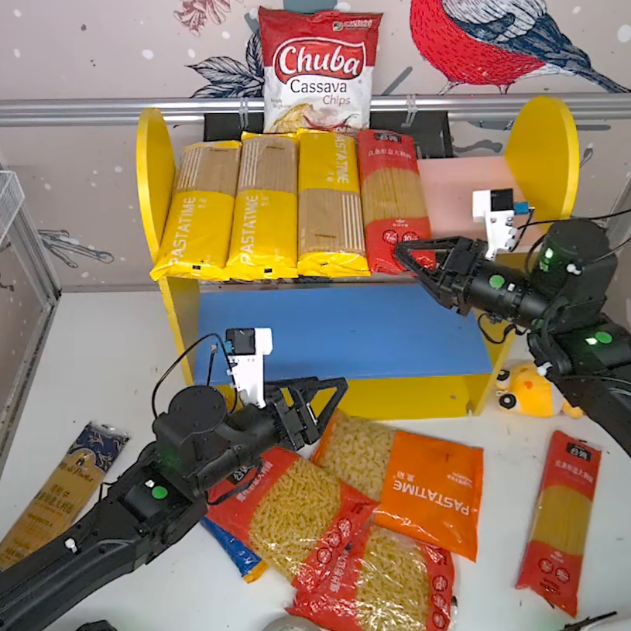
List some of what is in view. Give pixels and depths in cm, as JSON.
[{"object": "clear tape roll", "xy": [300, 623], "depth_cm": 76.4}]
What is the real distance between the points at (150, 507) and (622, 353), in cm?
48.3
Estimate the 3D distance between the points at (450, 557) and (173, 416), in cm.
53.3
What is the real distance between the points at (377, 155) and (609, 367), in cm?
42.8
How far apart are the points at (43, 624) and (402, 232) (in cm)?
54.9
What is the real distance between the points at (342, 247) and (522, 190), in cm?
30.5
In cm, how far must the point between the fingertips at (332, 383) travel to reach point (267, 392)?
9.5
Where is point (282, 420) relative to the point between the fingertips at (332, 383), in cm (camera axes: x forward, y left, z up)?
-8.5, 6.1, -3.3
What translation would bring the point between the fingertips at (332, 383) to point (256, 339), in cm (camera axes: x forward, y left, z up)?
-5.6, 9.0, 5.5
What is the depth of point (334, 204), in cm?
73.9
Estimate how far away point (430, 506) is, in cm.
88.6
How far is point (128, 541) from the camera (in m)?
0.518
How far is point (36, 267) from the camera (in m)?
1.203
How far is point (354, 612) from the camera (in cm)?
77.3
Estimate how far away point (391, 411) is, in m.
1.023
